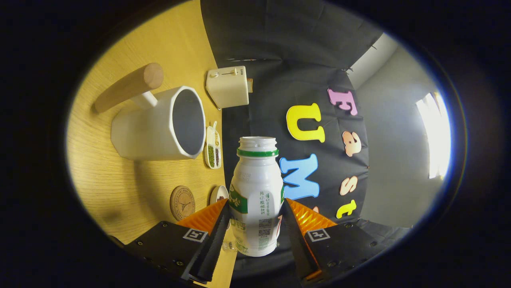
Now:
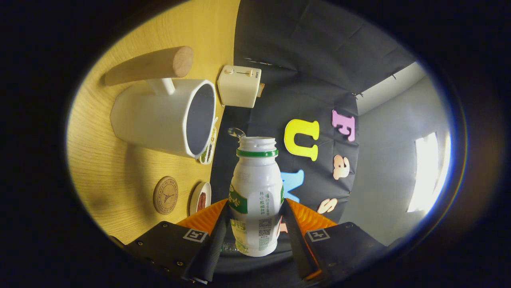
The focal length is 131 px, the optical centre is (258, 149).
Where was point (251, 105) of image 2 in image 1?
[246, 102]
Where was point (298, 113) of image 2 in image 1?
[294, 99]
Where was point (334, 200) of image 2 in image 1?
[354, 178]
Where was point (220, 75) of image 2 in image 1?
[206, 80]
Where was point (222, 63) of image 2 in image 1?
[206, 69]
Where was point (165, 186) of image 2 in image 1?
[179, 195]
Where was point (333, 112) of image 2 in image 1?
[329, 90]
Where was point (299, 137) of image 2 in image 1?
[302, 122]
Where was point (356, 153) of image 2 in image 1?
[363, 126]
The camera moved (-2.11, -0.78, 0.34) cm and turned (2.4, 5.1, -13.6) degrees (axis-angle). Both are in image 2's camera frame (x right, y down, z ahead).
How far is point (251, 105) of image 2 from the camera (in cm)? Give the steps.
Match in image 1: (246, 102)
Lens distortion: too large to triangulate
Depth by eye ≈ 58.4 cm
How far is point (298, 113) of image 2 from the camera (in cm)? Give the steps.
Match in image 1: (294, 99)
Lens distortion: too large to triangulate
Depth by eye ≈ 87.4 cm
